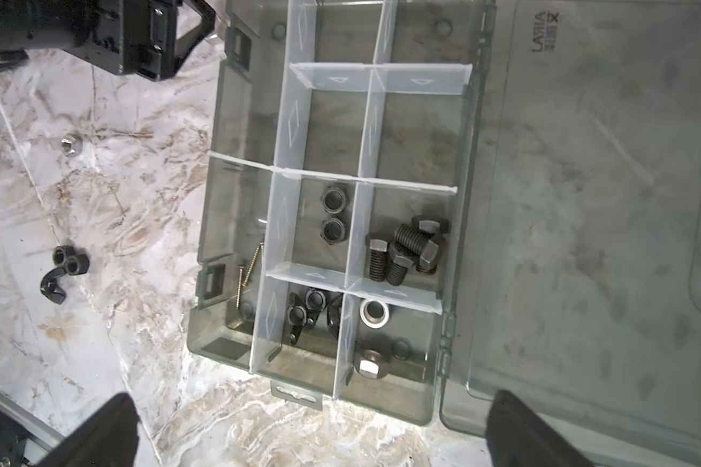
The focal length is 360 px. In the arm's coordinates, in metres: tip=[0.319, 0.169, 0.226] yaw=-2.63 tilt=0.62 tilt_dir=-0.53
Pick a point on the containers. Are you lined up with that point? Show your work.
Containers: pixel (329, 121)
Where the gripper would land, going straight down: (389, 302)
Error right in the image ≈ -0.056 m
Error up in the image ≈ 0.133 m
Image right, in the arm's axes = (cos(yaw), sin(yaw)) = (cos(-2.63), sin(-2.63)) = (-0.872, -0.490)
Image up, in the arm's axes = (-sin(yaw), cos(yaw)) = (0.490, -0.872)
Move = error right × image right + error up × image up = -0.056 × (-0.872, -0.490) + 0.133 × (0.490, -0.872) = (0.114, -0.089) m
Goal = tip + move = (0.319, 0.169) + (0.114, -0.089) = (0.433, 0.080) m
Distance to move = √(0.114² + (-0.089)²) = 0.145 m
Lined up (within 0.02 m)? 0.145 ≥ 0.02, so no
